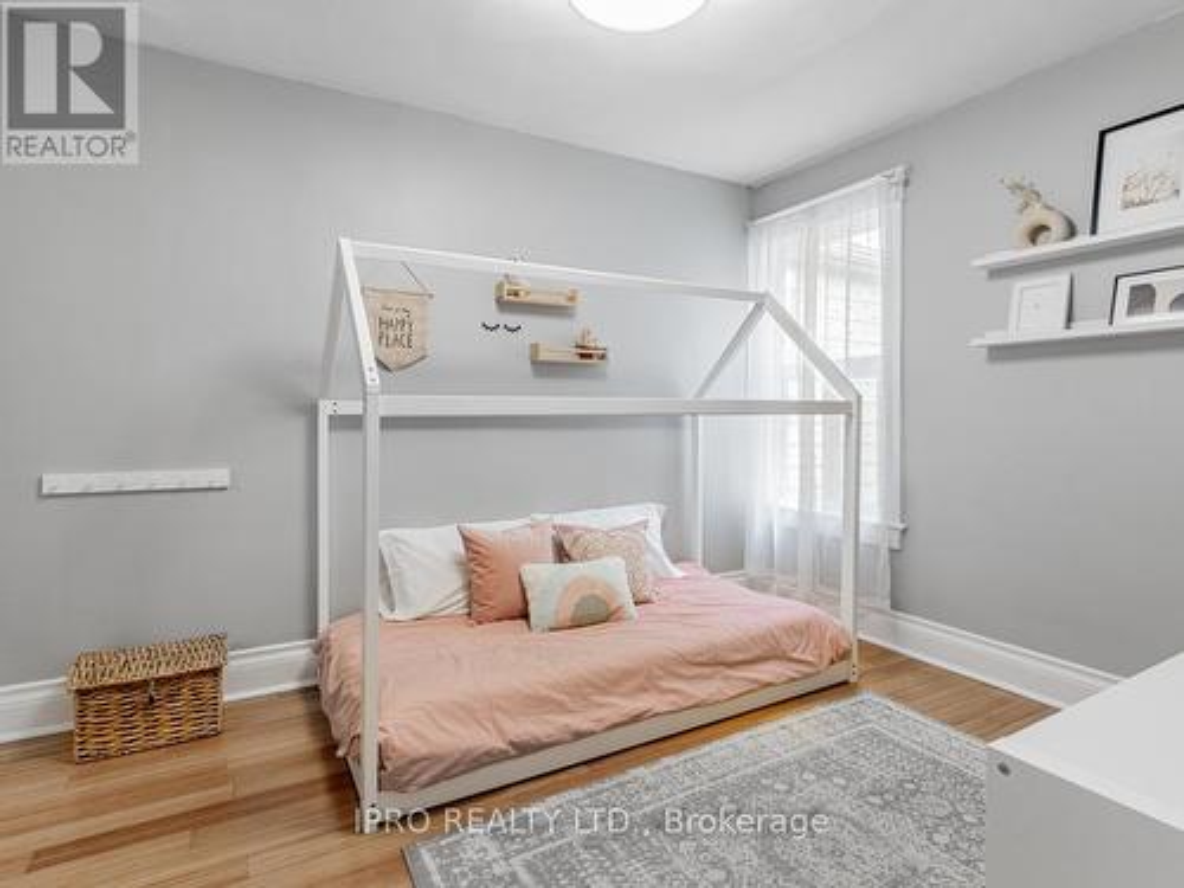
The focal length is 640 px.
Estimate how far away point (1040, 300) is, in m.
2.44
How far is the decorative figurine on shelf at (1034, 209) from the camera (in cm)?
243.8
